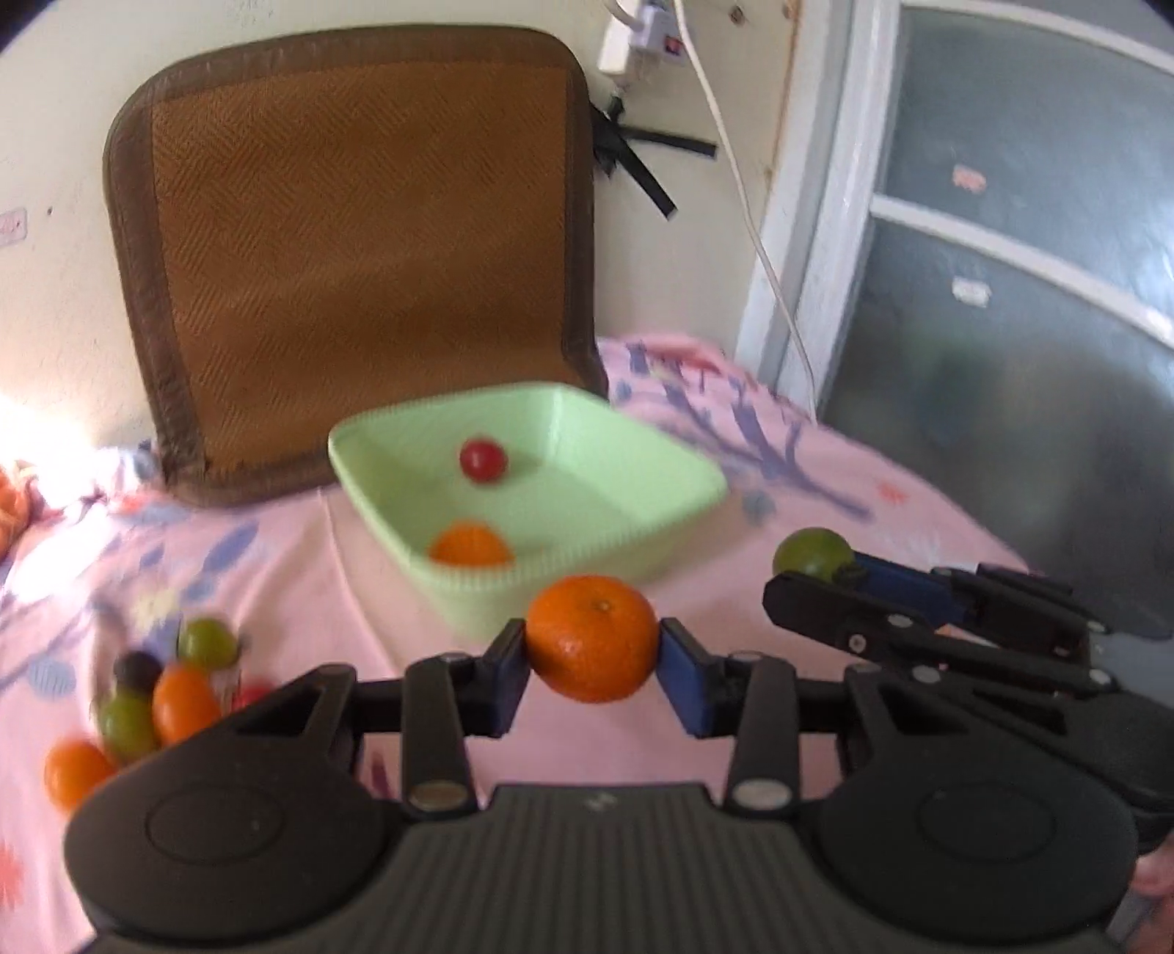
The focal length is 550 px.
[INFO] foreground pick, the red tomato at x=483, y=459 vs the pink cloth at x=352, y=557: pink cloth
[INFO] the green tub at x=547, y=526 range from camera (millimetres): 318
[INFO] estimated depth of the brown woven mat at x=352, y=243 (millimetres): 335
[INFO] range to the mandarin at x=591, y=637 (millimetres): 131
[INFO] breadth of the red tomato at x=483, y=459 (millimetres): 31
